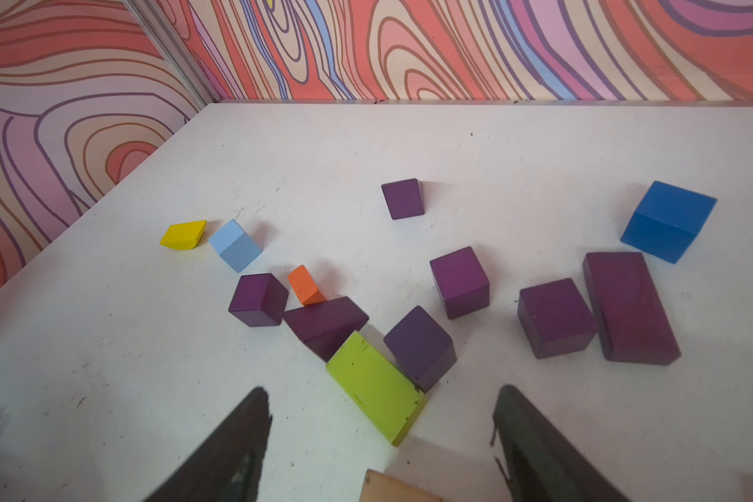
Q: need width of the purple cube at x=418, y=341
[A] 83 millimeters
[B] 39 millimeters
A: B
Q: What's the range from the camera to the lime-green block at x=388, y=398?
[A] 746 millimeters
[B] 178 millimeters
[C] 364 millimeters
[D] 1528 millimeters
A: B
Q: How far away from the viewer does the purple cube at x=418, y=341 sit?
[A] 590 millimeters
[B] 323 millimeters
[C] 177 millimeters
[D] 1078 millimeters
A: C
